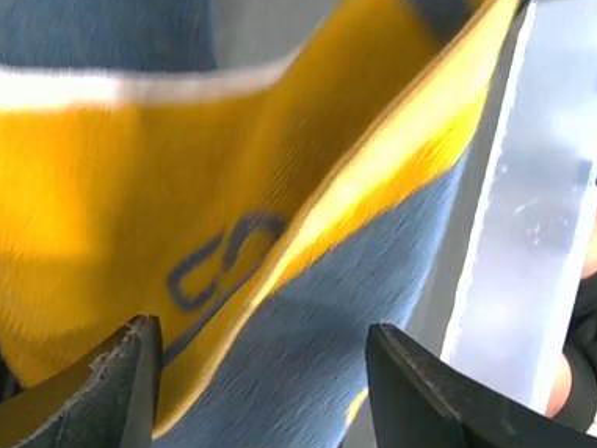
**Range to the point at (398, 447)? No need to be exact.**
The distance from the camera to the point at (398, 447) comes out to 11 cm.

**depth from camera for the point at (392, 220)
No need to be exact.**
The camera depth at the point at (392, 220) is 14 cm.

**Taking 14 cm as the threshold, is the point at (82, 445) beyond it from the camera? Return a boolean.**
False

**distance camera the point at (224, 157)
No need to be exact.**
Along the camera's viewing axis, the point at (224, 157) is 16 cm out.

**From this vantage point, how far off is the point at (123, 163)? No need to be exact.**
Looking through the camera, the point at (123, 163) is about 15 cm away.

**How far is the point at (406, 155) from where the picture was taken? No need to be exact.**
Looking through the camera, the point at (406, 155) is about 13 cm away.

**Let me know the depth of the point at (246, 409). No need to be exact.**
The point at (246, 409) sits 14 cm from the camera.

**Please compute the straight-line distance between the point at (406, 155) and the point at (224, 157). No need to be exact.**
The real-world distance between the point at (406, 155) and the point at (224, 157) is approximately 5 cm.

